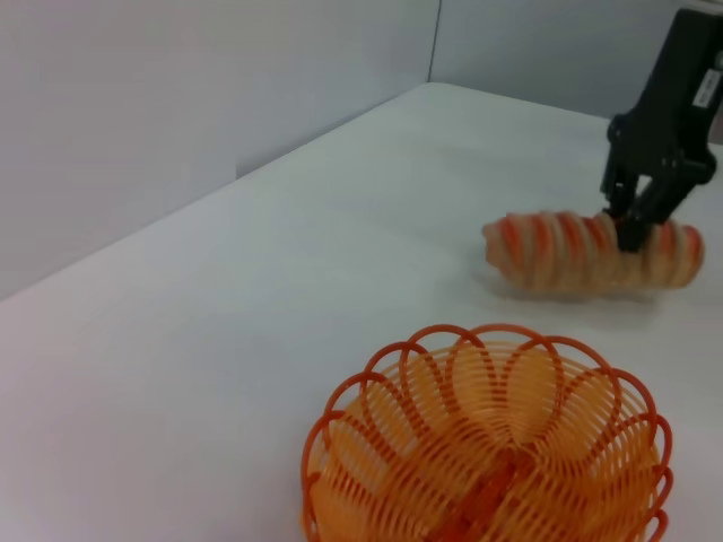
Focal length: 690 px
How far is the spot at pixel column 677, row 421 from where the picture was taken?
a. 34 millimetres
b. 74 millimetres
c. 355 millimetres
d. 162 millimetres
Answer: c.
Which is farther from the spot the photo was taken from, the spot at pixel column 189, row 216 or the spot at pixel column 711, row 421?
a. the spot at pixel column 711, row 421
b. the spot at pixel column 189, row 216
Answer: b.
What distance separates the spot at pixel column 677, row 421 from the spot at pixel column 404, row 47?
a. 495 millimetres
b. 1540 millimetres
c. 873 millimetres
d. 2717 millimetres
Answer: a.
